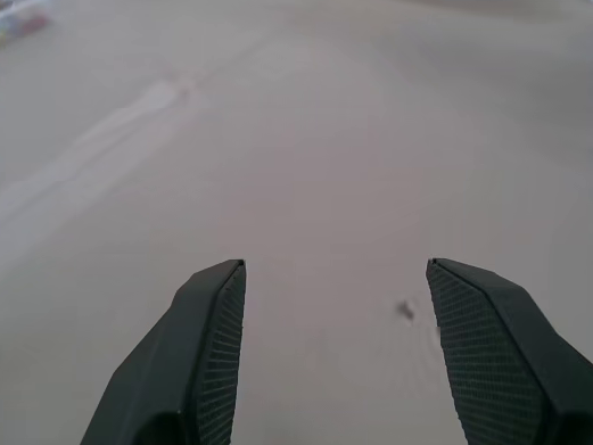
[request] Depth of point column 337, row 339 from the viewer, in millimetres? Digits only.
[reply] 145
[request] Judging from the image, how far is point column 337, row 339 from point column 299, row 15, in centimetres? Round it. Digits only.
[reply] 31
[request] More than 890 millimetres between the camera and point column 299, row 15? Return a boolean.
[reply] false
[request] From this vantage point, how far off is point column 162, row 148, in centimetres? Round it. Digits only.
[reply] 27
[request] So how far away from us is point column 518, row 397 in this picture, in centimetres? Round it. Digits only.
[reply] 6
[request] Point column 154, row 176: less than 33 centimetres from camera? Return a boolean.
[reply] true
